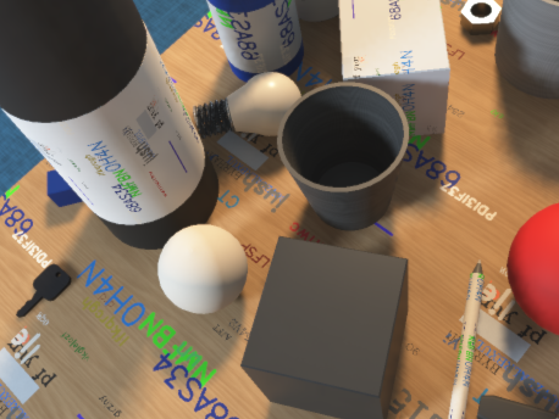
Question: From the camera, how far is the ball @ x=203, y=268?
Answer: Approximately 15.8 in

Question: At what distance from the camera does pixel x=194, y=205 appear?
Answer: Approximately 17.9 in

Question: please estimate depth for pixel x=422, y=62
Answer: Approximately 16.6 in

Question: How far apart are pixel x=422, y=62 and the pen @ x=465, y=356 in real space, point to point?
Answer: Approximately 7.2 in

